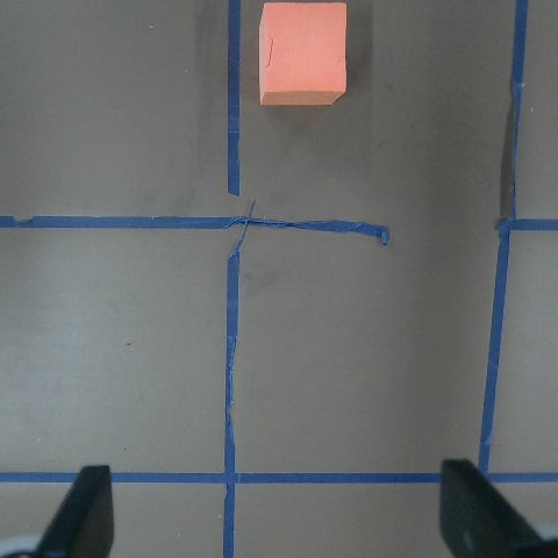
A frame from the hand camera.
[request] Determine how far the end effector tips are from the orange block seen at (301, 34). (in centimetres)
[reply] 32.9 centimetres
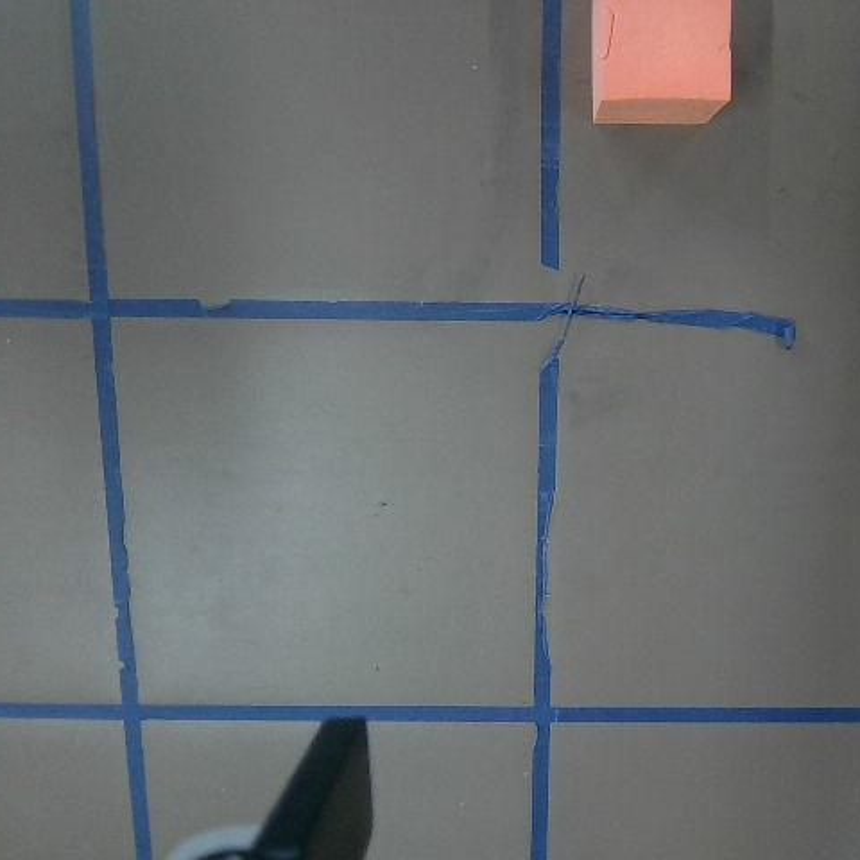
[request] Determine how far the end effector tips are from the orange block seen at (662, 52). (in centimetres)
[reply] 31.6 centimetres
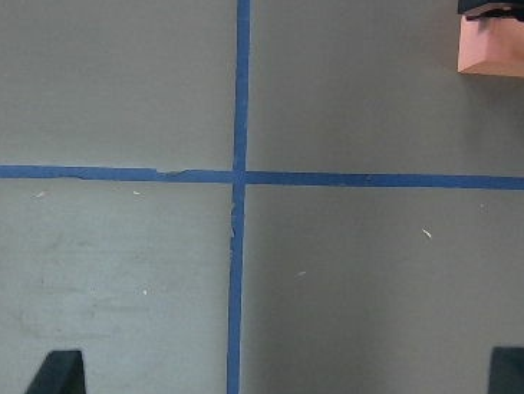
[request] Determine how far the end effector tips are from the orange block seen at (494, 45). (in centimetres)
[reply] 36.7 centimetres
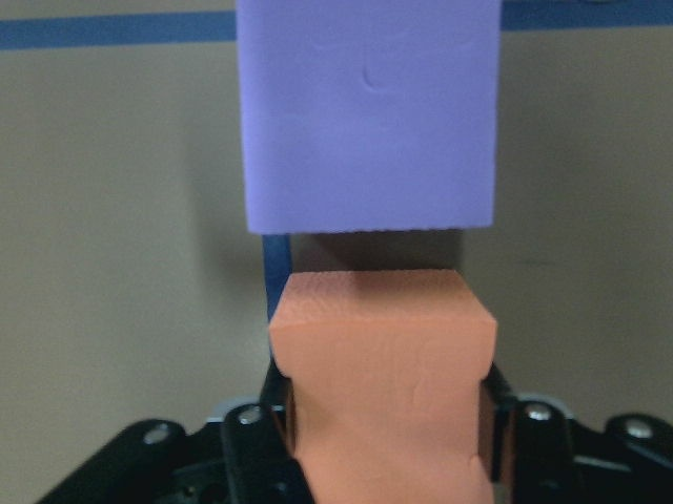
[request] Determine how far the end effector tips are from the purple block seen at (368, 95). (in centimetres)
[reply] 8.8 centimetres
